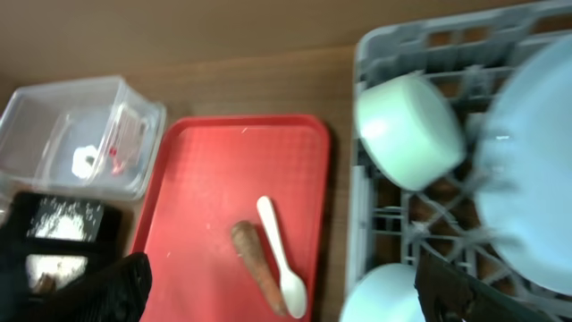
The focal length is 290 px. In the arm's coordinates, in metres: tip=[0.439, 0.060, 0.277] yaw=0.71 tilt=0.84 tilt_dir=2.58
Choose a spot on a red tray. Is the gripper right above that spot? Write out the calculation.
Red tray: at (233, 160)
Where the gripper would land: (349, 269)
Error right in the image ≈ -0.179 m
Error up in the image ≈ 0.162 m
Image right, in the arm's axes = (cos(yaw), sin(yaw)) = (cos(0.71), sin(0.71)) = (0.758, 0.652)
Image up, in the arm's axes = (-sin(yaw), cos(yaw)) = (-0.652, 0.758)
Move = error right × image right + error up × image up = -0.179 × (0.758, 0.652) + 0.162 × (-0.652, 0.758) = (-0.241, 0.006) m
New position = tip + move = (0.439, 0.060) + (-0.241, 0.006) = (0.198, 0.066) m
Length of the move = √((-0.241)² + 0.006²) = 0.241 m
Lined up (within 0.02 m)? 0.241 ≥ 0.02, so no
